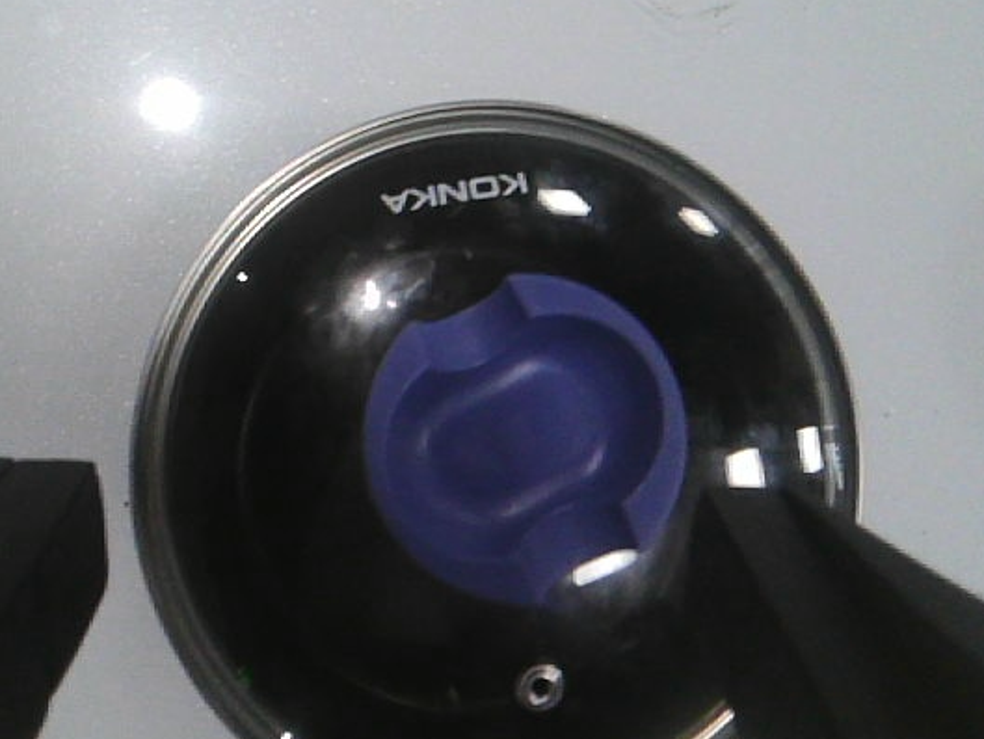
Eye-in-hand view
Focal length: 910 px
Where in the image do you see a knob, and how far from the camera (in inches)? 531,445, 6.8 in
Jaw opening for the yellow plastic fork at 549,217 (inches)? No yellow plastic fork in view, so I can't say.
